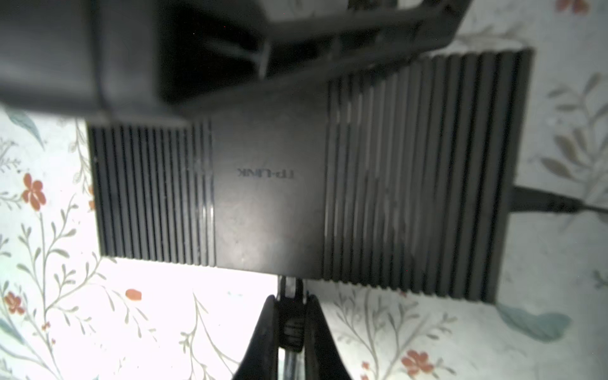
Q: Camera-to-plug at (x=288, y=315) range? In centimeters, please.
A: 8.0cm
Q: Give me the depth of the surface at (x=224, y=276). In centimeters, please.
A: 10.9cm
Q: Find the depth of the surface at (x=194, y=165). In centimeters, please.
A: 7.3cm
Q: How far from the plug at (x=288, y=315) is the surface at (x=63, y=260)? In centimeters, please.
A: 14.4cm
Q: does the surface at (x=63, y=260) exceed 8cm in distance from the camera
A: Yes
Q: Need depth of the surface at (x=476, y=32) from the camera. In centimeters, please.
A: 7.6cm
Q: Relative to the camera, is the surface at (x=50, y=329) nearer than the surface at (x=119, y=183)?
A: No
